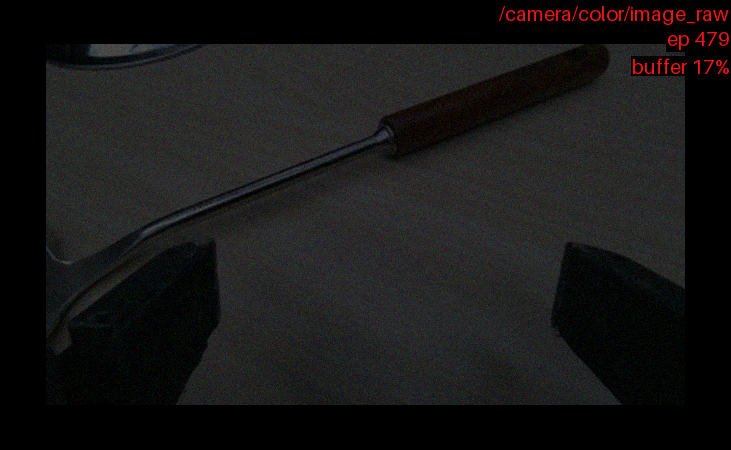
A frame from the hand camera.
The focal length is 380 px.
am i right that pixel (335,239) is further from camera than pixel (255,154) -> No.
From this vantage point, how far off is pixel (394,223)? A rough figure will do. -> 0.15m.
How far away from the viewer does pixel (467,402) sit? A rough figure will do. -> 0.11m.
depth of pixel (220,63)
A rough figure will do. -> 0.21m.
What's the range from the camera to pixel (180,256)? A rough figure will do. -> 0.08m.
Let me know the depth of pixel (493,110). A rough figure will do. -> 0.17m.
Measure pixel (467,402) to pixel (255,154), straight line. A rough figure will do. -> 0.13m.
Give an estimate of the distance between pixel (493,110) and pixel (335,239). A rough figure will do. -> 0.09m.
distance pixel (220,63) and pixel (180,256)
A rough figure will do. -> 0.18m.
